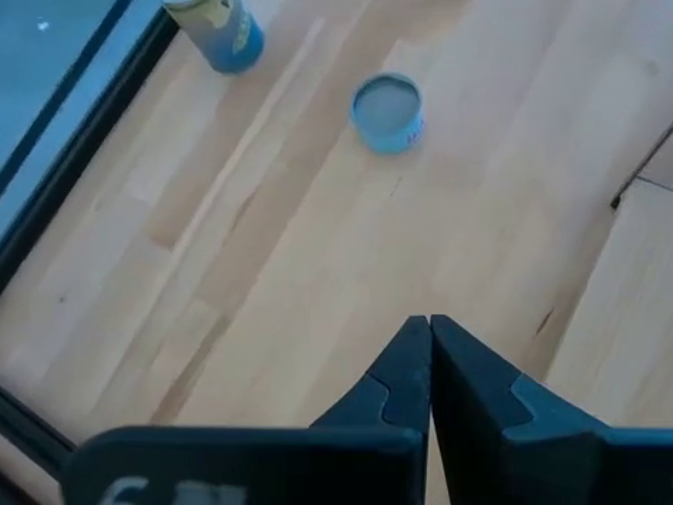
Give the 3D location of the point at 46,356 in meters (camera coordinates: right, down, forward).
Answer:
(-0.278, 0.100, 0.468)

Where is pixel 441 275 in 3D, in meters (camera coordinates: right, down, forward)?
(0.090, 0.019, 0.385)

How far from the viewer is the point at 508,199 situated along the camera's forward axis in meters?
0.387

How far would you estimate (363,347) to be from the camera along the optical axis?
0.387 m

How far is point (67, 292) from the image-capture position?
0.481 m

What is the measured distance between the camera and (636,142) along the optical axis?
14.55 inches

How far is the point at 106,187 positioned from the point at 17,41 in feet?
6.247

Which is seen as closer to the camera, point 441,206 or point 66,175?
point 441,206

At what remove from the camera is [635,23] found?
0.399m

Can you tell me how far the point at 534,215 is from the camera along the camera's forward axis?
1.238 feet

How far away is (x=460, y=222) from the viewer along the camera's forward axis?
39.3 centimetres

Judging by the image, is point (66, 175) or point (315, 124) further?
point (66, 175)

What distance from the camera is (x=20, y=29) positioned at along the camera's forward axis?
76.64 inches

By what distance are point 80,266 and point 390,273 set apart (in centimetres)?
31.5

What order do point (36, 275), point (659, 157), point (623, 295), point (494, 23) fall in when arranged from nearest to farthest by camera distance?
point (623, 295), point (659, 157), point (494, 23), point (36, 275)

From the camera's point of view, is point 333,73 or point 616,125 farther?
point 333,73

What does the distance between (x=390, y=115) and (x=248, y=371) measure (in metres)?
0.259

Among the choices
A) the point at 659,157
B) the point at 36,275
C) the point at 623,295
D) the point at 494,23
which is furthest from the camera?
the point at 36,275

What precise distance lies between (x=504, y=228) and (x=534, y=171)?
59 millimetres

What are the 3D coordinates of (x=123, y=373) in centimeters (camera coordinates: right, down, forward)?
(-19.5, 11.1, 44.1)

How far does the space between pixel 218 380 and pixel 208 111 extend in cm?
27.4

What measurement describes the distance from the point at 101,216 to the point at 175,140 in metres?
0.109

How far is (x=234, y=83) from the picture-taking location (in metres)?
0.499
